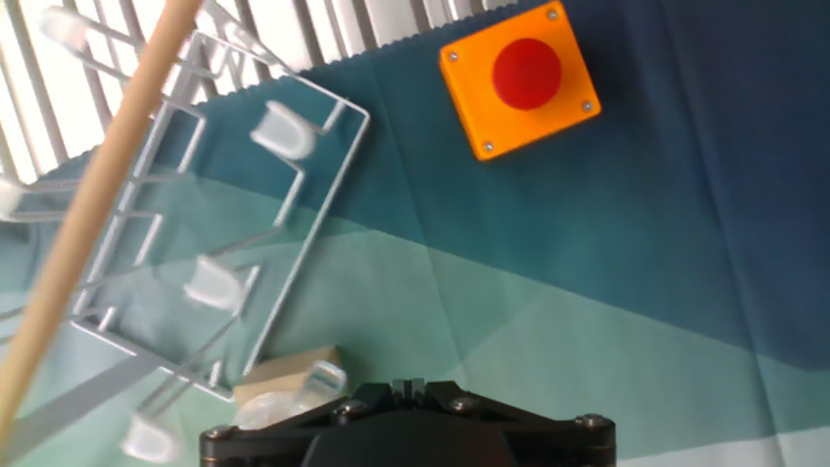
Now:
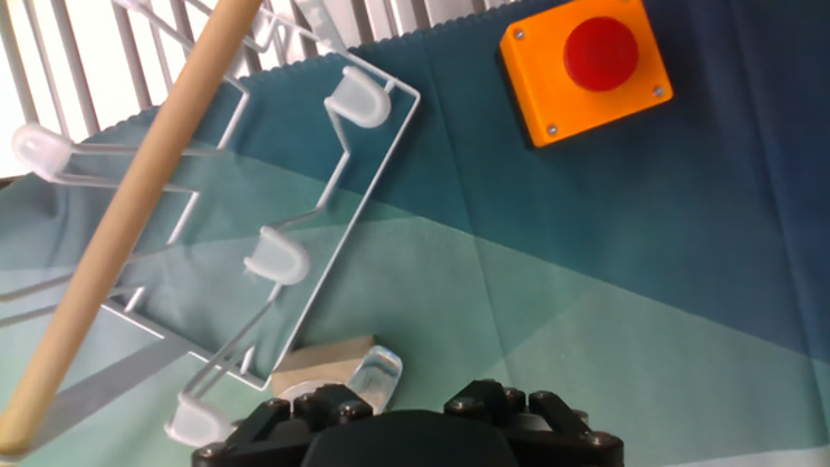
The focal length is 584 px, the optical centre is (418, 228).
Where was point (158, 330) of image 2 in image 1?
[130, 347]
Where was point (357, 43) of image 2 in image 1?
[308, 66]
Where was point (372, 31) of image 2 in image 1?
[323, 54]
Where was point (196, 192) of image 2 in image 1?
[160, 215]
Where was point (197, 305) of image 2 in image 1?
[167, 322]
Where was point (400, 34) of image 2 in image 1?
[349, 56]
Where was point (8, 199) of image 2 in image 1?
out of view
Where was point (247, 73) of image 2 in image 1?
[204, 98]
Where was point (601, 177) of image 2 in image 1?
[546, 186]
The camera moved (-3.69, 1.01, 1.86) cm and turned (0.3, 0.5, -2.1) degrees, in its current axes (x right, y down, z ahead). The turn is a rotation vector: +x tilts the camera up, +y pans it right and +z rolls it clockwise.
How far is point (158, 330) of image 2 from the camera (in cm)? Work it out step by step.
Same point in image 1: (130, 347)
Lens distortion: small
Without the rotation = (130, 347) rotated by (-0.3, -0.5, 2.1) degrees = (119, 340)
Shift in x = 119 - 158 = -39 px
Pixels from centre = 119 - 418 = -299 px
Depth = (focal length × move right - pixels from centre × move ahead) / shift = (584 × (-3.69) - (-299) × 1.86) / (-39) = (-2154.96 - (-556.14)) / (-39) = -1598.82 / (-39) = 41.0 cm
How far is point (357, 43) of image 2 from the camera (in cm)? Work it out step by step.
Same point in image 1: (308, 66)
Lens distortion: small
Without the rotation = (308, 66) rotated by (-0.3, -0.5, 2.1) degrees = (309, 65)
Shift in x = 309 - 357 = -48 px
Pixels from centre = 309 - 418 = -109 px
Depth = (focal length × move right - pixels from centre × move ahead) / shift = (584 × (-3.69) - (-109) × 1.86) / (-48) = (-2154.96 - (-202.74)) / (-48) = -1952.22 / (-48) = 40.7 cm
